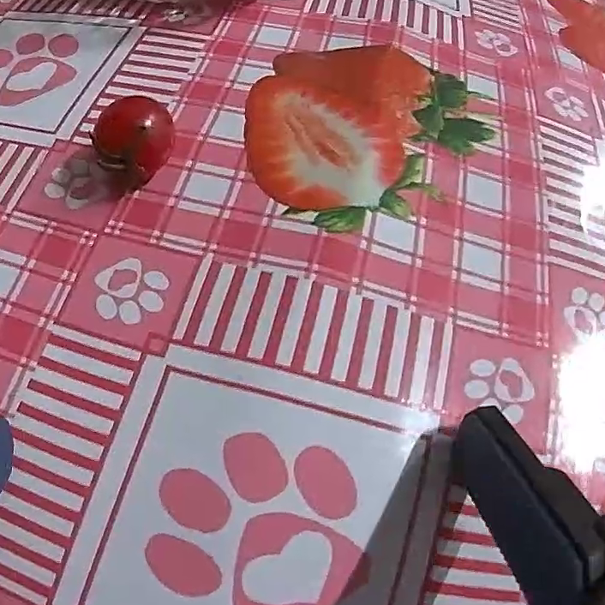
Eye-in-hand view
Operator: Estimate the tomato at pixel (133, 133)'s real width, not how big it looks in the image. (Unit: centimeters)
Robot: roughly 2 cm
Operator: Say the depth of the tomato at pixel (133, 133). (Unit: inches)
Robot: roughly 5 in
